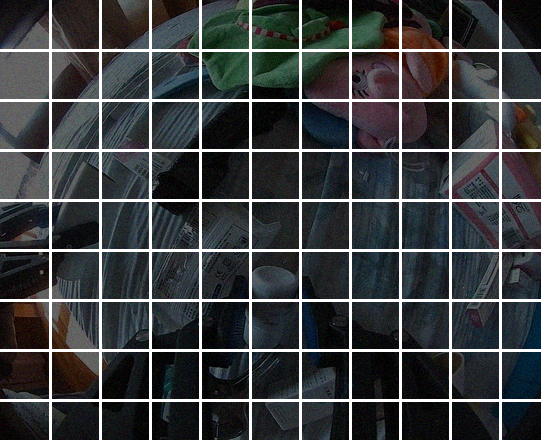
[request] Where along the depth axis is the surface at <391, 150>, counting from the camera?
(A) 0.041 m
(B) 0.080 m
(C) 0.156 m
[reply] C
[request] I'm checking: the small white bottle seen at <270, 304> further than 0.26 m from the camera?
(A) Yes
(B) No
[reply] B
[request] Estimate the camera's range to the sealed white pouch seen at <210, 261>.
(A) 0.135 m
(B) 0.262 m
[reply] A
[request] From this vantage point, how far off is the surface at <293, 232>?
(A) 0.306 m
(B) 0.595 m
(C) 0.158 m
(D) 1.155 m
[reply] C
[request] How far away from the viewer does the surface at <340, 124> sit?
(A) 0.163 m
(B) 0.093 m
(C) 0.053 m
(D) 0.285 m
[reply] A
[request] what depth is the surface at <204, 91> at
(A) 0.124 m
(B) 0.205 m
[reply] B
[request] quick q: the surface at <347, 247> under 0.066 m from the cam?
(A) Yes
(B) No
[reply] B
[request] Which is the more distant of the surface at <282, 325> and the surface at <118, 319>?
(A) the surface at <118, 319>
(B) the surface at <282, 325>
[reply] A
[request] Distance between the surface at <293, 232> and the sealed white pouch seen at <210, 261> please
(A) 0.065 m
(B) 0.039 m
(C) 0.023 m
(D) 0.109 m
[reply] A
